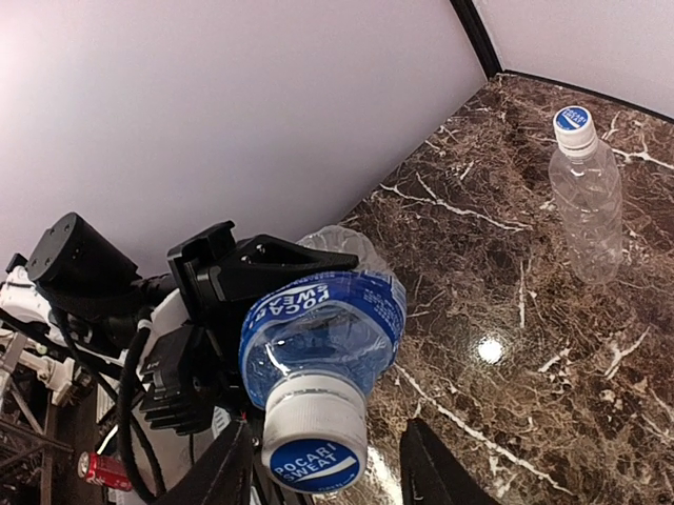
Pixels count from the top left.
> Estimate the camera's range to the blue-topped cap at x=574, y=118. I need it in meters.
about 0.195 meters
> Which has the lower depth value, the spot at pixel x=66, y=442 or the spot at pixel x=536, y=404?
the spot at pixel x=536, y=404
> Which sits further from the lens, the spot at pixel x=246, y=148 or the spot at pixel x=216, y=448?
the spot at pixel x=246, y=148
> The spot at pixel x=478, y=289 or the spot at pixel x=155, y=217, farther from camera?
the spot at pixel x=155, y=217
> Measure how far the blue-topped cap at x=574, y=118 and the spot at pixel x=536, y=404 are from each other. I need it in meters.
about 0.265 meters
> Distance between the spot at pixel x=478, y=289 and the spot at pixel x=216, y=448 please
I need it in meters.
about 0.393 meters
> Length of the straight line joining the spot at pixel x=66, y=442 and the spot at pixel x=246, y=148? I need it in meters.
about 3.600 meters
